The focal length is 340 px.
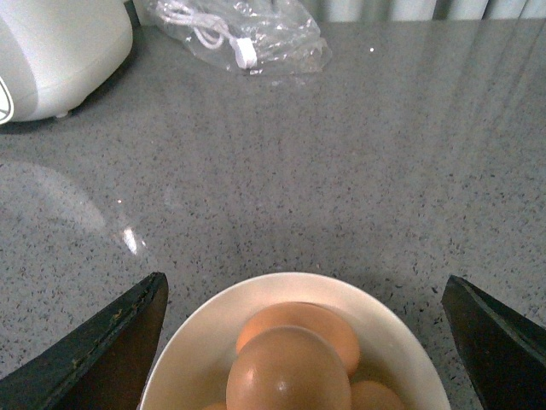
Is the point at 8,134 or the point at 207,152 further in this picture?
the point at 8,134

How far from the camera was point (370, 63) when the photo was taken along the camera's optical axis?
1.281 ft

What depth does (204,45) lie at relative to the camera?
1.392ft

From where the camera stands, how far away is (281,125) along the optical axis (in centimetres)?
32.1

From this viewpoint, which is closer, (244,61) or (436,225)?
(436,225)

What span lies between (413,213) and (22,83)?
0.336 m

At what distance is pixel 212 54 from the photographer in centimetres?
41.7

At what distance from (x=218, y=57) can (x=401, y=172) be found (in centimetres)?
27.0

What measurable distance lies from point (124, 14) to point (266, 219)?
31.1cm

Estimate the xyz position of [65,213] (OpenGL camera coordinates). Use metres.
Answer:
(-0.163, -0.004, -0.264)

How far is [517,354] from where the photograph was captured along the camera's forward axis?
74 millimetres

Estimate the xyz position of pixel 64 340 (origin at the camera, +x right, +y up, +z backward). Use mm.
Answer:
(-43, -27, -70)

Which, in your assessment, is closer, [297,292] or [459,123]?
[297,292]

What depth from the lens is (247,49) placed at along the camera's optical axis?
0.374m

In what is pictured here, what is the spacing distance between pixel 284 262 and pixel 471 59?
0.340 metres

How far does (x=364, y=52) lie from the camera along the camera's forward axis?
411mm

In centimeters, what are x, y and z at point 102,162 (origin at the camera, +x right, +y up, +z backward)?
(-15.3, 4.2, -30.3)

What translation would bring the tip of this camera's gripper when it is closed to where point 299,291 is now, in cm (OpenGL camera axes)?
(0.4, -1.6, -5.8)

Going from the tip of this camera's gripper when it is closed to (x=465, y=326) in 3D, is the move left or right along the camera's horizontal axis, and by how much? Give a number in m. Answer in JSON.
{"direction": "right", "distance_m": 0.044}

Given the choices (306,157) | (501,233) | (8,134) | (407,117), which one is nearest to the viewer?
(501,233)

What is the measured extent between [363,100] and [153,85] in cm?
23.6

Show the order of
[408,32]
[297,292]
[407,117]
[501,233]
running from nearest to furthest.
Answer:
[297,292] → [501,233] → [407,117] → [408,32]

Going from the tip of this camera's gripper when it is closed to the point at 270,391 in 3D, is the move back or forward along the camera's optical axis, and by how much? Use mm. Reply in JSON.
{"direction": "forward", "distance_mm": 18}

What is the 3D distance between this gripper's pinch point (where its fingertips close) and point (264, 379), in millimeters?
45

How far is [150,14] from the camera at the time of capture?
46.9 centimetres

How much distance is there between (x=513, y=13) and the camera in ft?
1.477
